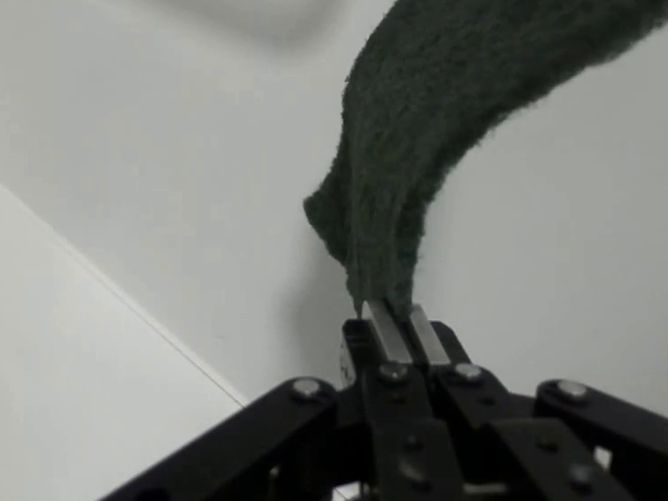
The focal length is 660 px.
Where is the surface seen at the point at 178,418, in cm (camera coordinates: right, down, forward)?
(-10.6, 11.5, 43.7)

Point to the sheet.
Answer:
[426, 99]

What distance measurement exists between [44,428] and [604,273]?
0.40 meters

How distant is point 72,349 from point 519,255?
302 millimetres

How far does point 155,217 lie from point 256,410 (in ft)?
0.94

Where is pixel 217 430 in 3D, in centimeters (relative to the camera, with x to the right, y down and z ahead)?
(-2.0, 3.1, 11.0)

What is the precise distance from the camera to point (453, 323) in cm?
34.9

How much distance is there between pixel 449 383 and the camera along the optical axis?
129 mm

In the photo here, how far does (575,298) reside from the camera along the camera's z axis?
32.6 centimetres

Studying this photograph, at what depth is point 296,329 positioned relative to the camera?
380 millimetres

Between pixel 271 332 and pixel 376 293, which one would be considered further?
pixel 271 332

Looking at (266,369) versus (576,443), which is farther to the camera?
(266,369)

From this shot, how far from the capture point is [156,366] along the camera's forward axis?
16.68 inches

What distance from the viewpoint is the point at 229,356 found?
1.318 ft

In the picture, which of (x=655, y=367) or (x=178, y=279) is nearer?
(x=655, y=367)

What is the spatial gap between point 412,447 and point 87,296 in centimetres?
36.4

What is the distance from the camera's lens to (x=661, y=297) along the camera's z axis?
0.31 meters

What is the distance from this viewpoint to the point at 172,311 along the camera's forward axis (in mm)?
403
